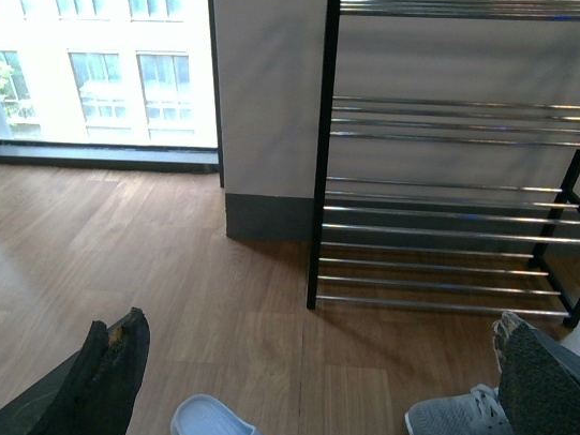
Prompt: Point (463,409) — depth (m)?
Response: 0.608 m

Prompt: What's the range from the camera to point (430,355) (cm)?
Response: 72.3 cm

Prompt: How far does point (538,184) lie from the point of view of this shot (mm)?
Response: 893 mm

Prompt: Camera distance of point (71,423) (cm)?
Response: 6.6 cm

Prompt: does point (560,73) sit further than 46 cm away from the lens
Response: yes

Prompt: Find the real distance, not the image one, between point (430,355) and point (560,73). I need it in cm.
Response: 52.7 cm

